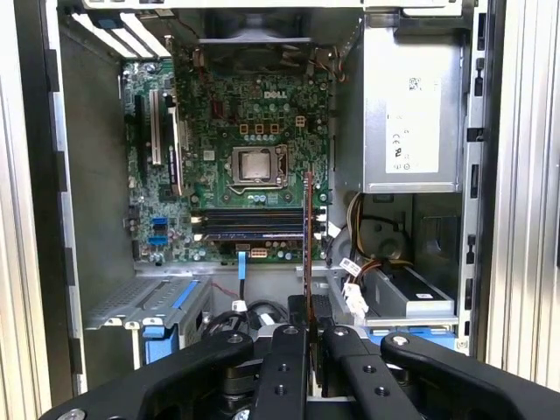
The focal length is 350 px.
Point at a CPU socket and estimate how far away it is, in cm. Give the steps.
Position in the image: (257, 166)
Opposite edges: (229, 170), (287, 167)
Apparent size = sqrt((287 - 229)^2 + (170 - 167)^2) = 58 px
Physical size ≈ 6.9 cm
Distance from the camera = focal length * physical size / apparent size = 350 * 6.9 / 58 = 41.6 cm
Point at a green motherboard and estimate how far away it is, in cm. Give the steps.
Position in the image: (248, 129)
Opposite edges: (128, 156), (328, 156)
Apparent size = 328 - 128 = 200 px
Physical size ≈ 24.2 cm
Distance from the camera = focal length * physical size / apparent size = 350 * 24.2 / 200 = 42.4 cm
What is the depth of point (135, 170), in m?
0.419
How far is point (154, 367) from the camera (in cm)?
9.5
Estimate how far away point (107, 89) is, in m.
0.378
